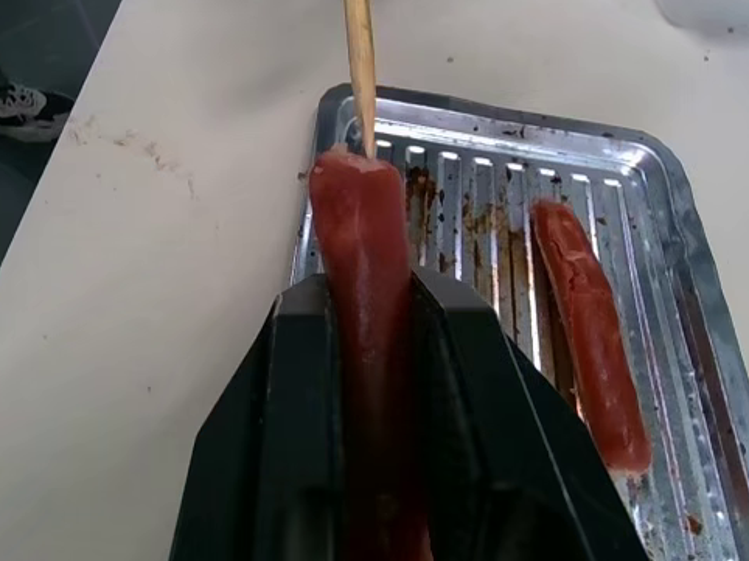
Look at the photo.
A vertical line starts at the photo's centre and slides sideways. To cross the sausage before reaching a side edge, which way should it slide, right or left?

Right

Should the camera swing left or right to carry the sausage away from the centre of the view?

Left

